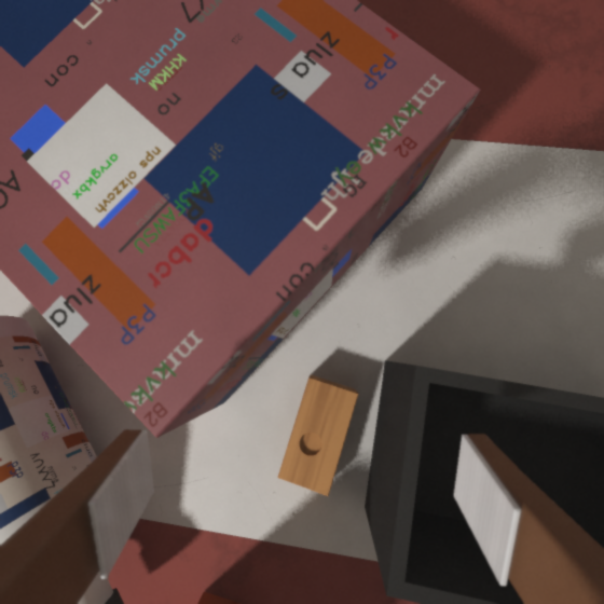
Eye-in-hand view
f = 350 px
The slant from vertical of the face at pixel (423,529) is 0°.
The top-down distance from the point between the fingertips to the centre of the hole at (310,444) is 0.019 m.
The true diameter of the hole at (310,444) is 0.013 m.
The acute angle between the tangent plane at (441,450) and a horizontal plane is 0°.
